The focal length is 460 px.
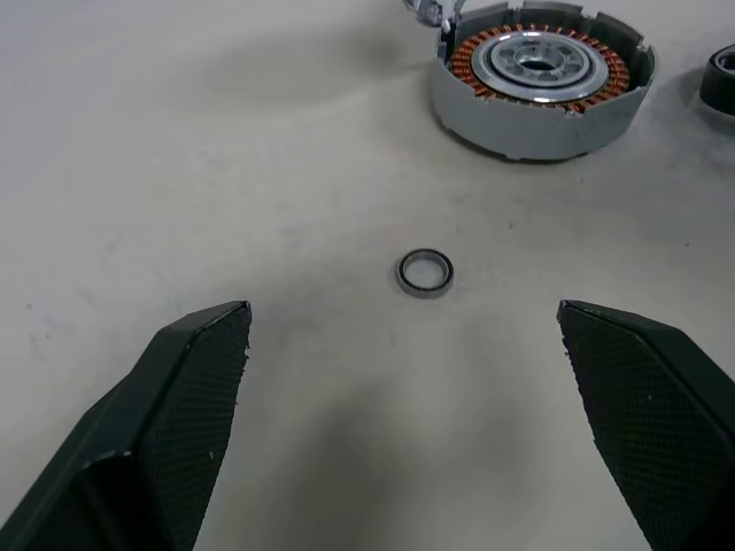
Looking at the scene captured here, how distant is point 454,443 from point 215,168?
0.156 metres

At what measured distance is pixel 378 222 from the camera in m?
0.179

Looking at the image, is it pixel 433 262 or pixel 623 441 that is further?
pixel 433 262

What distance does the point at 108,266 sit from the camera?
172mm

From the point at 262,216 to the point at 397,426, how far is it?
0.334 ft

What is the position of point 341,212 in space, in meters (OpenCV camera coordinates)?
(-0.010, -0.026, 0.183)

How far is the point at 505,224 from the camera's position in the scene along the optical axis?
17.4cm

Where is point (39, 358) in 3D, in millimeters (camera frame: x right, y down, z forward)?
(-110, 27, 149)

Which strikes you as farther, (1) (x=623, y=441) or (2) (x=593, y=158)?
(2) (x=593, y=158)

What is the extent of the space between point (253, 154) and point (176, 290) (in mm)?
79

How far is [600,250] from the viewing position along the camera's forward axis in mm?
163

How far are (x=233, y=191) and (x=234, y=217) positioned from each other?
1.6 cm

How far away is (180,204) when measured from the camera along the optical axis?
0.191 metres

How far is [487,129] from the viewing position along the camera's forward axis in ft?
0.626

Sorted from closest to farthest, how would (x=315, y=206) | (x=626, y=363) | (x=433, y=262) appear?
(x=626, y=363) < (x=433, y=262) < (x=315, y=206)

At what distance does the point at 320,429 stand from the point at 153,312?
76mm

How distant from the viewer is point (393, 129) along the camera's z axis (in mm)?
215

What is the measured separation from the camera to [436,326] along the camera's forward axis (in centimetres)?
14.9

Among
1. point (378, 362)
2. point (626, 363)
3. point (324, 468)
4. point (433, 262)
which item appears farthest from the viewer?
point (433, 262)

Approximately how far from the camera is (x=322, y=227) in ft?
0.587

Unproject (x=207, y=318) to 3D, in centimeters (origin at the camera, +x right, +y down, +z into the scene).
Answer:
(-2.9, 0.8, 8.2)

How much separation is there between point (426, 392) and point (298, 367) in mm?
40

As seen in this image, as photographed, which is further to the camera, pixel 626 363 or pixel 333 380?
pixel 333 380
